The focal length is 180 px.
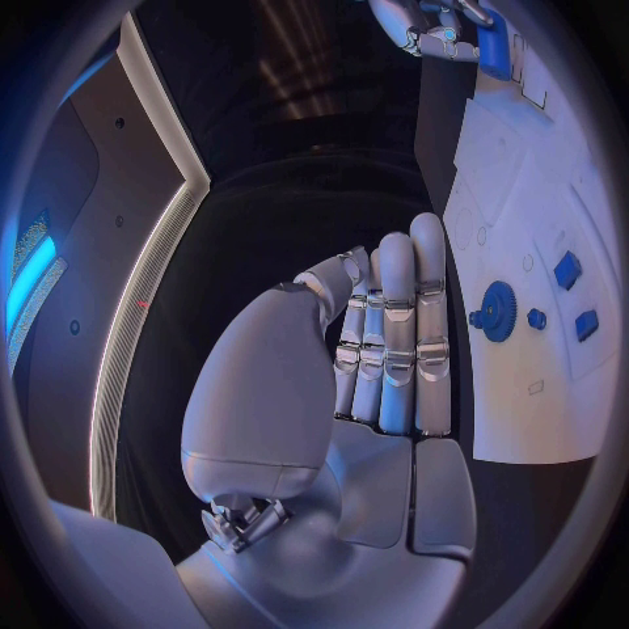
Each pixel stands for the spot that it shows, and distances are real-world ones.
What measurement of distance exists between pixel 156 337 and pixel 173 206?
2.916 feet

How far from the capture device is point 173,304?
82.6 cm

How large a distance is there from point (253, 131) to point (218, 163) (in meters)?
0.45

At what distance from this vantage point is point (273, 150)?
1.16 meters

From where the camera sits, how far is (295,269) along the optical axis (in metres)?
0.65

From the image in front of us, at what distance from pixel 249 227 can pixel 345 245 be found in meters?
0.52

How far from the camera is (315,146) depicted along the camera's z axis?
1092 mm

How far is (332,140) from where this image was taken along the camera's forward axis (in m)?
1.04

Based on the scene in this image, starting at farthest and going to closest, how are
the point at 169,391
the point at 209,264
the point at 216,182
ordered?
the point at 216,182
the point at 209,264
the point at 169,391

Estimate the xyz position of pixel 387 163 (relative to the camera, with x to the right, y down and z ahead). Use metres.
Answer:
(0.371, -0.642, 0.767)

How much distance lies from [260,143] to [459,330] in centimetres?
160.3

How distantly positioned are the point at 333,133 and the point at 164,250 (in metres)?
1.40

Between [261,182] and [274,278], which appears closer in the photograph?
[274,278]

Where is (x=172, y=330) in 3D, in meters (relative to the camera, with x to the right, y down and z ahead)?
(-0.755, 0.065, 0.754)

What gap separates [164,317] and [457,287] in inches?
50.06

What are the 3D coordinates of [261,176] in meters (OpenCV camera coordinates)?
(-0.368, -0.744, 1.023)

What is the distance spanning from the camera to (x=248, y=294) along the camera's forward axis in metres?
0.67

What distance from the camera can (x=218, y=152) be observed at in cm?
122.6

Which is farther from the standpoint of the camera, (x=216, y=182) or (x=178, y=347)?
(x=216, y=182)

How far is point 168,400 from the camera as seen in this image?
619 millimetres

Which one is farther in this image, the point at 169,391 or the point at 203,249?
the point at 203,249

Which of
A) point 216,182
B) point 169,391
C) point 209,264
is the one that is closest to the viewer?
point 169,391

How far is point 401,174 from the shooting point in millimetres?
708
